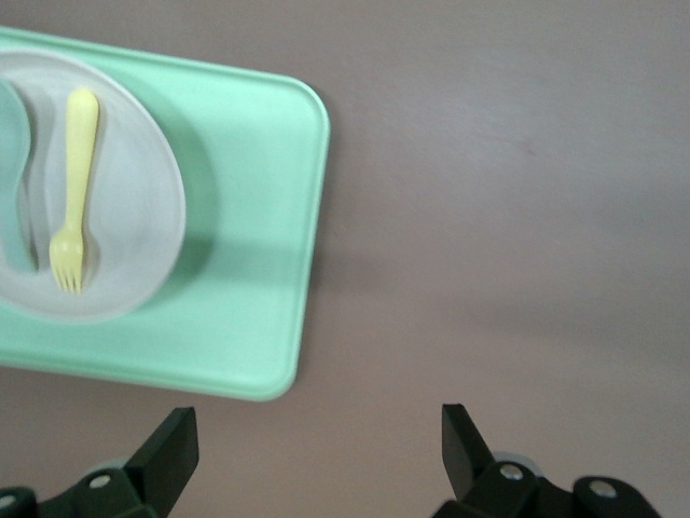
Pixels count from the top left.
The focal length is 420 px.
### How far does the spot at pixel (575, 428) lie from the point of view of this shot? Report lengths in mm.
approx. 384 millimetres

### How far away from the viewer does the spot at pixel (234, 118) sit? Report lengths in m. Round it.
approx. 0.31 metres

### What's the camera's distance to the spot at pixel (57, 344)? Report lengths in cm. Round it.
approx. 36 centimetres

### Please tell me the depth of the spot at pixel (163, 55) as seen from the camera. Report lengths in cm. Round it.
approx. 30 centimetres

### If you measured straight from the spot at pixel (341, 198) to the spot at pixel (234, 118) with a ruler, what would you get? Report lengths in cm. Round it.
approx. 10 centimetres

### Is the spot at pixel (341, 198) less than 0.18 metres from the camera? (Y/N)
N

